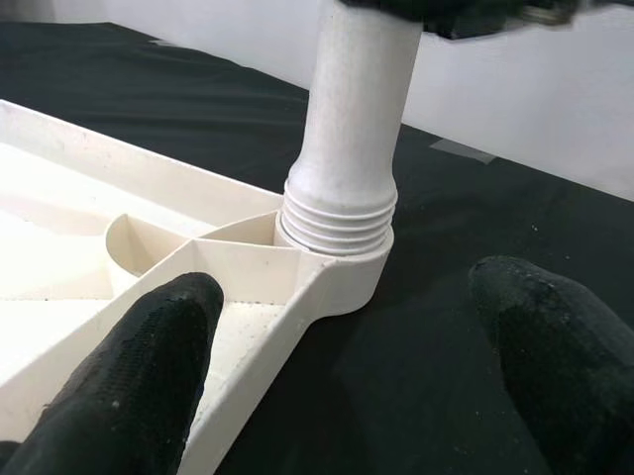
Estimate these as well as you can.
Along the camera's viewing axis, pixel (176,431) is 6.9 centimeters out.
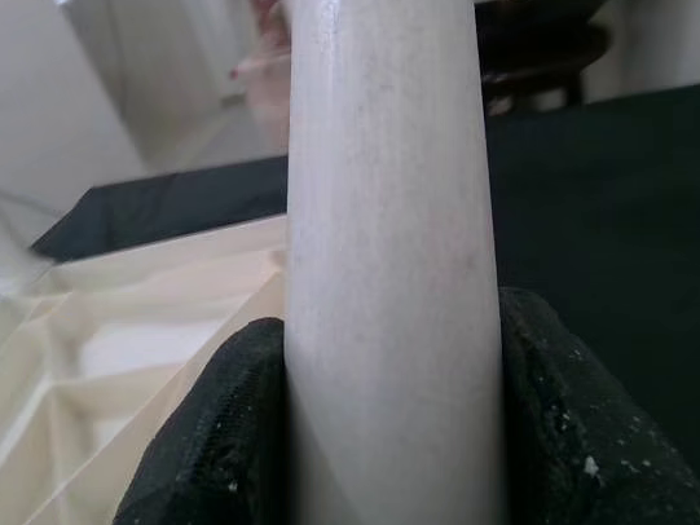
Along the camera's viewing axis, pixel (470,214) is 7.5 centimeters out.
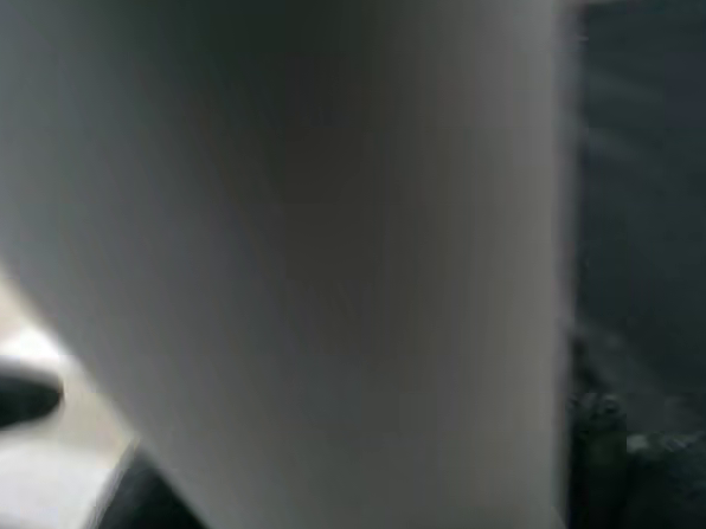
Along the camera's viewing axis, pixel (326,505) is 6.3 centimeters out.
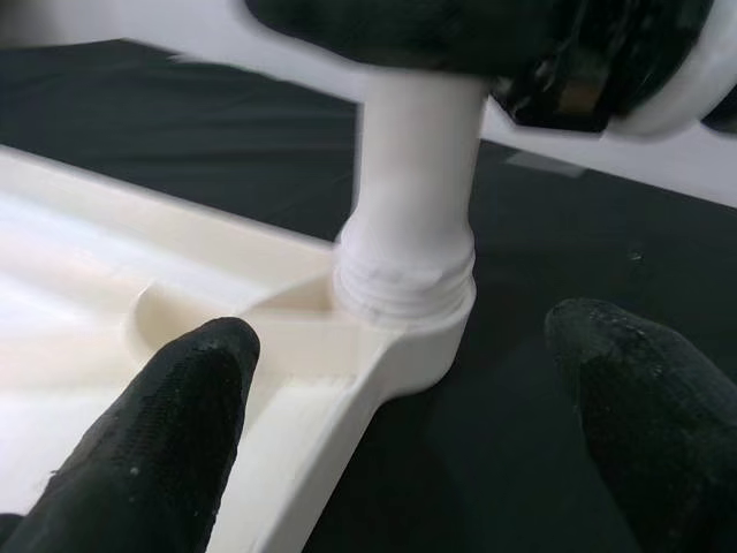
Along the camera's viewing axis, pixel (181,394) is 7.0 centimeters out.
